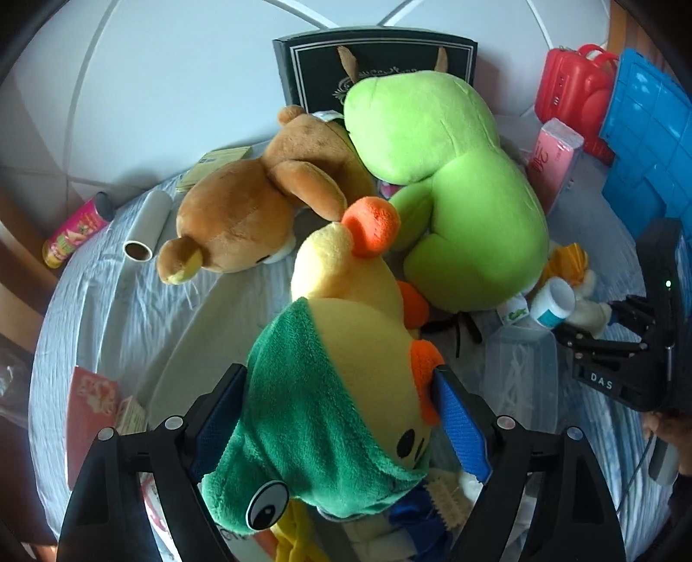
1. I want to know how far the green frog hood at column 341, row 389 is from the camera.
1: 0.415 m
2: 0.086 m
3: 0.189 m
2: 0.086 m
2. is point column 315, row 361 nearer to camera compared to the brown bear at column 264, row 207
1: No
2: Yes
2: Yes
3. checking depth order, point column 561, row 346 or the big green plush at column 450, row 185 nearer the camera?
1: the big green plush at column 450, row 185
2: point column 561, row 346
1: the big green plush at column 450, row 185
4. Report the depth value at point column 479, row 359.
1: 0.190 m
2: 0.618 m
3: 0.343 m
1: 0.190 m
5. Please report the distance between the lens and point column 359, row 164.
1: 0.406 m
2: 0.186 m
2: 0.186 m
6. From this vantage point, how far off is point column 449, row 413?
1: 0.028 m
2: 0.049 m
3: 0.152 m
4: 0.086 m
4: 0.086 m
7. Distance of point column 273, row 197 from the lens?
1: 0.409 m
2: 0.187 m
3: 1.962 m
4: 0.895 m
2: 0.187 m
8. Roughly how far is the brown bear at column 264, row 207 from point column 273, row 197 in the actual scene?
0.011 m
